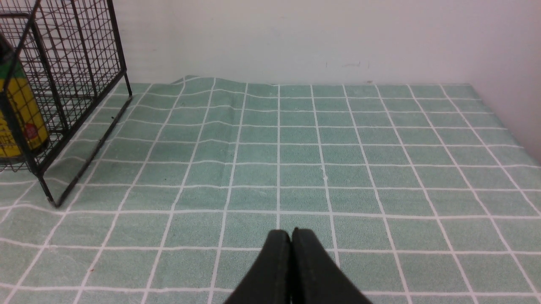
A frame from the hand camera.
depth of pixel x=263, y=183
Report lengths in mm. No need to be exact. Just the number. 375
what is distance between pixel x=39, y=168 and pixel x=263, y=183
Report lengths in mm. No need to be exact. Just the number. 202
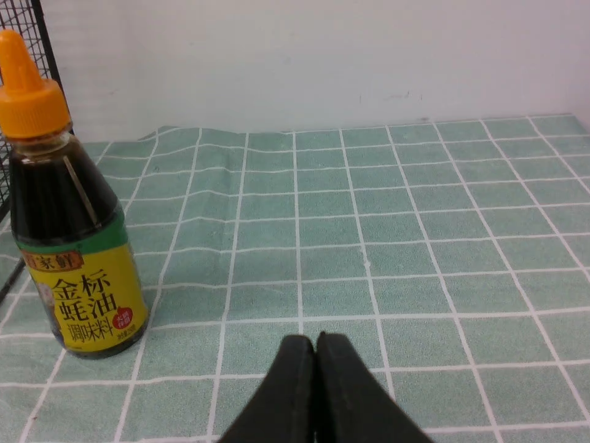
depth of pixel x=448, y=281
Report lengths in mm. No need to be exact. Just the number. 366
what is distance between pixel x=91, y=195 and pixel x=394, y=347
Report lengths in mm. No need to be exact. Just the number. 186
